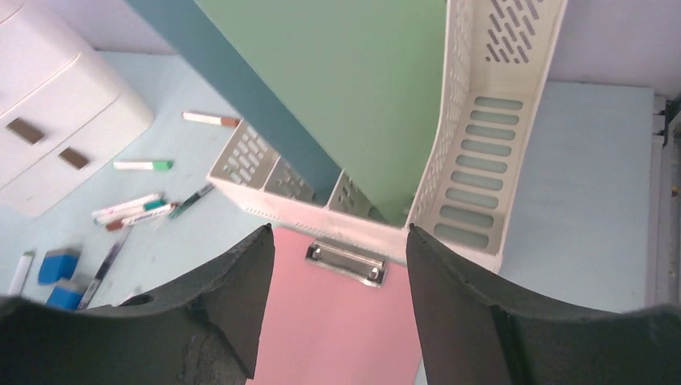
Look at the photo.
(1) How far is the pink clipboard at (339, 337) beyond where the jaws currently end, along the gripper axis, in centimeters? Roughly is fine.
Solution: 3
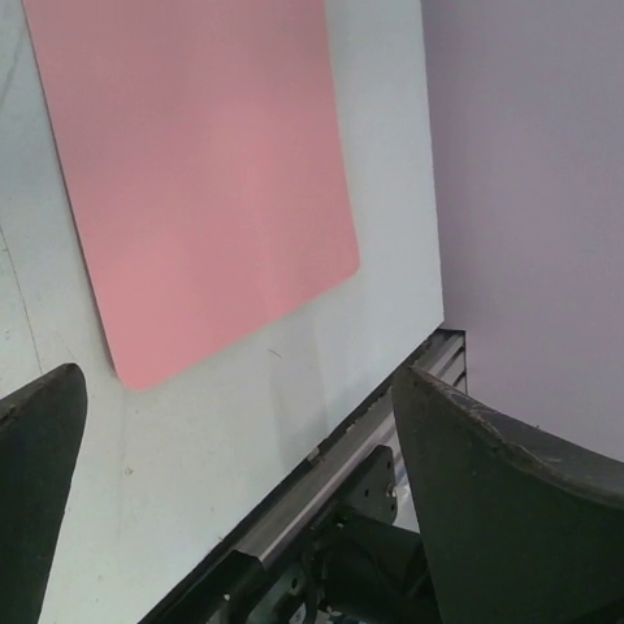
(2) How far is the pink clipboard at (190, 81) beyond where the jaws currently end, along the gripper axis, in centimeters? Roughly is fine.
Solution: 17
